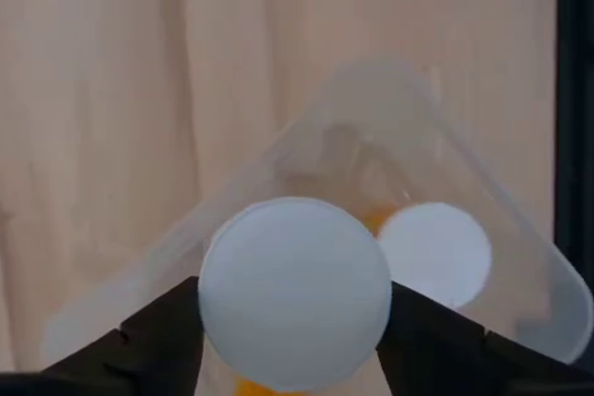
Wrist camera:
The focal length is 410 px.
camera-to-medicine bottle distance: 0.093 metres
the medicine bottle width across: 0.044 metres
